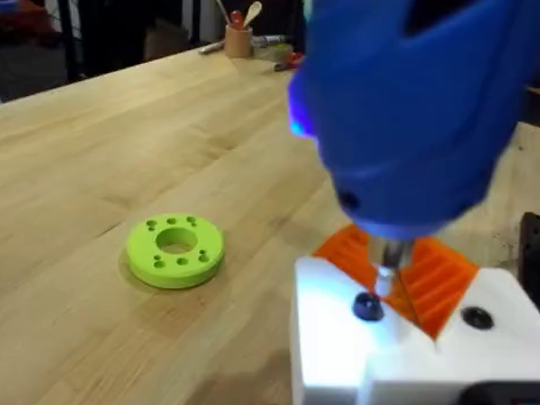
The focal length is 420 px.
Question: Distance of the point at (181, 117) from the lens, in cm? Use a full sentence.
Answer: Measured from the camera, the point at (181, 117) is 62cm away.

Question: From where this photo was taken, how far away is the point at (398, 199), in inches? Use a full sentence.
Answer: The point at (398, 199) lies at roughly 3in from the camera.

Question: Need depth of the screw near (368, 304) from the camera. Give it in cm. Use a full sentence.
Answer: From the lens, the screw near (368, 304) is about 9cm away.

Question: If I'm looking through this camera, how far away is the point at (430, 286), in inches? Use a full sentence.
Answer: The range from the camera to the point at (430, 286) is 4in.

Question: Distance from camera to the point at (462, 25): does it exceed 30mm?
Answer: yep

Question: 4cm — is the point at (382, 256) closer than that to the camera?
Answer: nope

